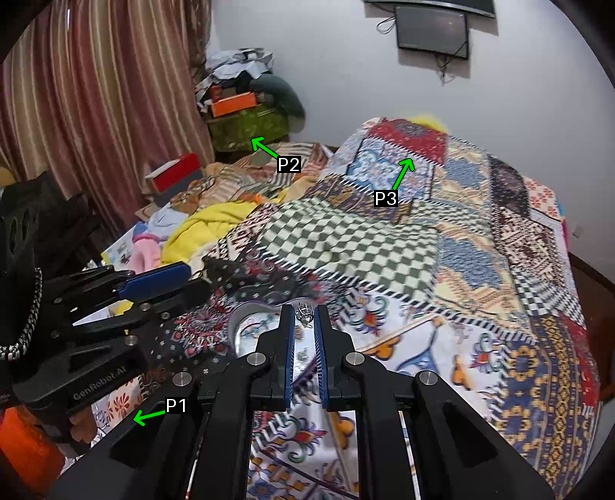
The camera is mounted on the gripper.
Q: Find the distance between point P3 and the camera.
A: 0.552 metres
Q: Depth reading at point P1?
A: 0.043 metres
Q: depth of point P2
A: 1.165 metres
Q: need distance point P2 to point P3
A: 0.893 metres
